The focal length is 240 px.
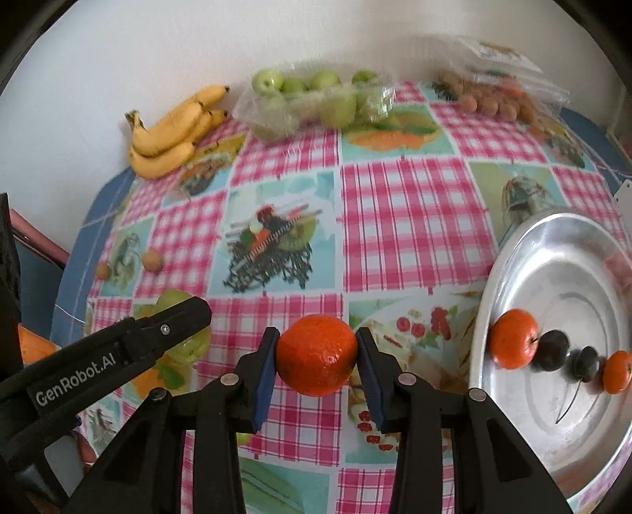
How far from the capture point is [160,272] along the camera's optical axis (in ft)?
0.77

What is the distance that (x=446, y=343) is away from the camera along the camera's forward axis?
0.14 m

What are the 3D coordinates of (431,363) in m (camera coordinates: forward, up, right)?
(0.136, -0.060, 0.075)

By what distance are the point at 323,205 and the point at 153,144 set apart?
308 millimetres

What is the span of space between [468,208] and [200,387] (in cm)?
26.8

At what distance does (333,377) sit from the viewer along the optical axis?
0.10 metres

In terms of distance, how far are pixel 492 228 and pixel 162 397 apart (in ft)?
0.75

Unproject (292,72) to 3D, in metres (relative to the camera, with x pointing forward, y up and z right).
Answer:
(0.250, 0.275, -0.031)

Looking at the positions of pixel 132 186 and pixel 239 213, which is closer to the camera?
pixel 239 213

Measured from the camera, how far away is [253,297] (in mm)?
189

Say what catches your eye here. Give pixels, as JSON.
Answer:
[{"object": "silver plate", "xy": [553, 446]}]

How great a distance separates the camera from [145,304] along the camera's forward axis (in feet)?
0.73

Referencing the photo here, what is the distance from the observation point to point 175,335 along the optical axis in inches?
4.04

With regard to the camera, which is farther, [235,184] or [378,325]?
[235,184]

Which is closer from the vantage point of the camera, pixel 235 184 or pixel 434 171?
pixel 434 171

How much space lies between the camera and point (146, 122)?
1.079 ft

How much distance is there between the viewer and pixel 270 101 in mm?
256

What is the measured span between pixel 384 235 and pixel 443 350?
9.5cm
